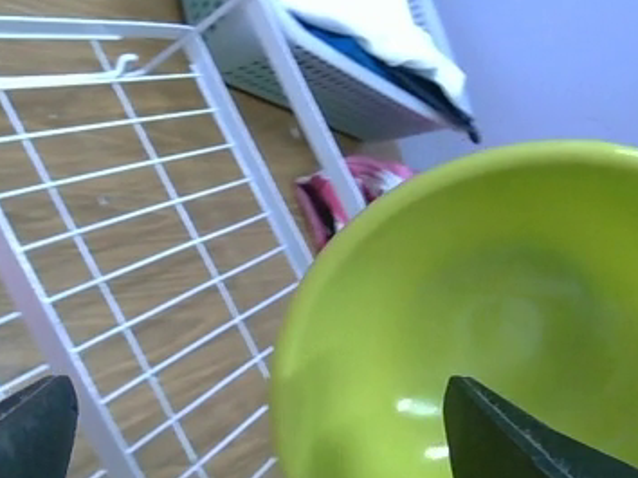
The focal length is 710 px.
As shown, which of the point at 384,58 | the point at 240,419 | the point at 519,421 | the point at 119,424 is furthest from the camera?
the point at 384,58

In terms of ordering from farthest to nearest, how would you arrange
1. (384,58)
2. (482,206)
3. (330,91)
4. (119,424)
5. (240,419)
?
(330,91)
(384,58)
(240,419)
(119,424)
(482,206)

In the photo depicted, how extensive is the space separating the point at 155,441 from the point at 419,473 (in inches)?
9.78

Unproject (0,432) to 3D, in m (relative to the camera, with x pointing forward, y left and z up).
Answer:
(0.108, 0.051, -0.031)

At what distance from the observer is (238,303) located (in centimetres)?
49.5

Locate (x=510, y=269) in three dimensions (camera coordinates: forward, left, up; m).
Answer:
(0.175, -0.047, -0.008)

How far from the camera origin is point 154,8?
55.5 cm

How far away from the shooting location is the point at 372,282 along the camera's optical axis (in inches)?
6.41

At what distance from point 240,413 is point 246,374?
30 millimetres

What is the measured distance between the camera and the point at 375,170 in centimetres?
63.2

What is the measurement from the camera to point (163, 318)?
1.410 feet

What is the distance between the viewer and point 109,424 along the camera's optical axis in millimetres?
236

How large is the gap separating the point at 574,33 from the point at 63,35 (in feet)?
1.922

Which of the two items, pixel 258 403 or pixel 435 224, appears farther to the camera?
pixel 258 403

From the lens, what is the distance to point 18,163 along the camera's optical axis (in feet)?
1.275

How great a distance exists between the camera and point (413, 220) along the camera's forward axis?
0.153 meters

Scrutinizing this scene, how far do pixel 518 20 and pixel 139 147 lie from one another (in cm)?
51.9

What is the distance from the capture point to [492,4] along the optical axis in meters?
0.836

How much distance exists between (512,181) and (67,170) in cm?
32.8

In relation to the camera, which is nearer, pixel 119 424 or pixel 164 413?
pixel 119 424

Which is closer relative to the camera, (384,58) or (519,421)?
(519,421)

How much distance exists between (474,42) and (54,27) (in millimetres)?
577

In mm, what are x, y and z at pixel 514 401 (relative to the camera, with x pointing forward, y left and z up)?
(183, -51, -42)
